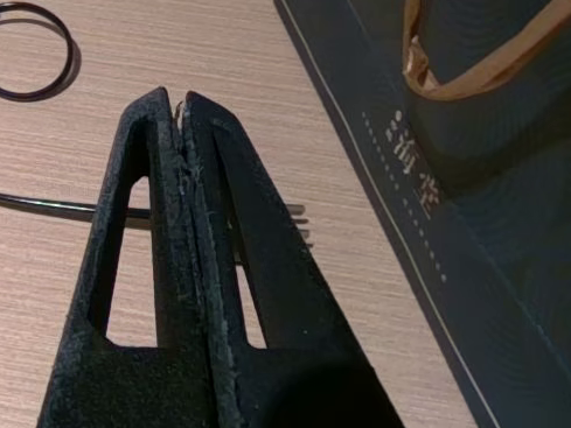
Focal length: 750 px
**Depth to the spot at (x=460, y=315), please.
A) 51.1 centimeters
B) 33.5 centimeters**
B

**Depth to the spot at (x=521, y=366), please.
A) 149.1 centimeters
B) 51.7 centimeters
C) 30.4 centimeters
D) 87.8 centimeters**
C

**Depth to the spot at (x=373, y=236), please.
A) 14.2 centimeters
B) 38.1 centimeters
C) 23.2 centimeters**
B

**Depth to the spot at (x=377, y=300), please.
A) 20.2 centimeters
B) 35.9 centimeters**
B

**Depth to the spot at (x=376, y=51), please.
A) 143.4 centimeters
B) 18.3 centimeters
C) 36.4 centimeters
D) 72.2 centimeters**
C

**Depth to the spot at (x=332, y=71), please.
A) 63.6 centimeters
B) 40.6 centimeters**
B

